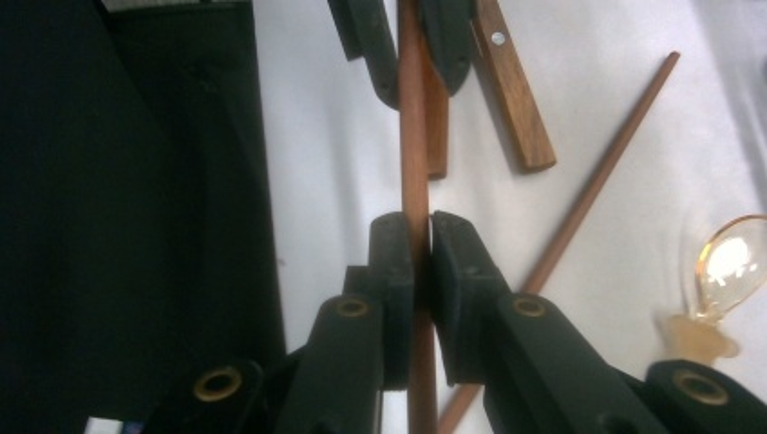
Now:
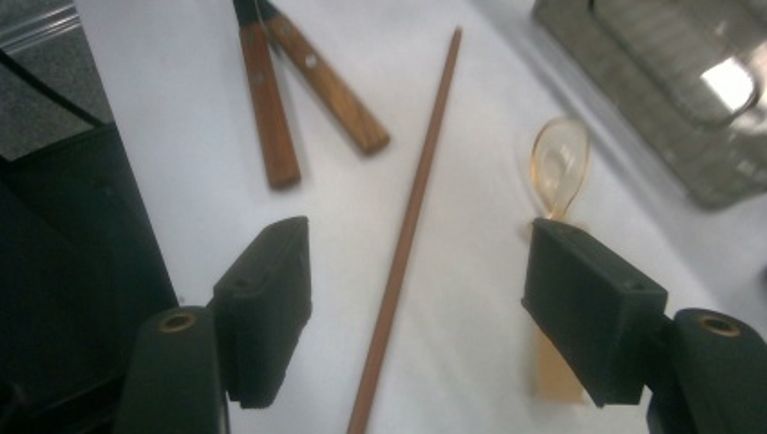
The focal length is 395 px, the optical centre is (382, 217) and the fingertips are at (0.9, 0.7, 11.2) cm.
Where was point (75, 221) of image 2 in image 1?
[176, 123]
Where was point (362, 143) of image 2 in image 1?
[526, 160]
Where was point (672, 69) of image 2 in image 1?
out of view
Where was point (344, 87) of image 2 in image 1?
[525, 85]
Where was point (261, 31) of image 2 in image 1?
out of view
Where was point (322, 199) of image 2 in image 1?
[458, 204]
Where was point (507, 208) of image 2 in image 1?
[651, 287]
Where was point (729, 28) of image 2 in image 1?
out of view
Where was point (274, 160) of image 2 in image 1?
[427, 149]
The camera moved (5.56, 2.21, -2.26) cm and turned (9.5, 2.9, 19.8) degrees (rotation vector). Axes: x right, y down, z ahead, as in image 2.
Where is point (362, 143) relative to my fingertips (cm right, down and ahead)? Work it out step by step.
In image 1: (526, 160)
Lens distortion: small
Without the rotation = (526, 160) rotated by (-9.5, -2.9, -19.8) degrees = (486, 185)
Disparity in x = 486 - 362 = 124 px
Pixels from centre = 486 - 382 = 104 px
Depth = (focal length · move right - pixels from centre · move ahead) / disparity = (395 · 5.56 - 104 · (-2.26)) / 124 = (2196.2 - (-235.04)) / 124 = 2431.24 / 124 = 19.6 cm
Right of the camera = (x - centre x) · depth / focal length = (362 - 382) · 19.6 / 395 = -1.0 cm
Down from the camera = (y - centre y) · depth / focal length = (143 - 217) · 19.6 / 395 = -3.7 cm
From the fingertips = (right, down, depth) - fingertips = (-1.0, -3.7, 19.6) - (0.9, 0.7, 11.2) = (-1.9, -4.4, 8.4) cm
Between the fingers? no
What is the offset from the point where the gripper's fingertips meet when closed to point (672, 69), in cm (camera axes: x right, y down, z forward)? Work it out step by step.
In image 1: out of view, so can't triangulate
Depth ≈ 17.1 cm
Right of the camera ≈ 12.7 cm
Down from the camera ≈ -6.5 cm
From the fingertips = (right, down, depth) - fingertips = (12.7, -6.5, 17.1) - (0.9, 0.7, 11.2) = (11.8, -7.2, 5.9) cm
Between the fingers? no
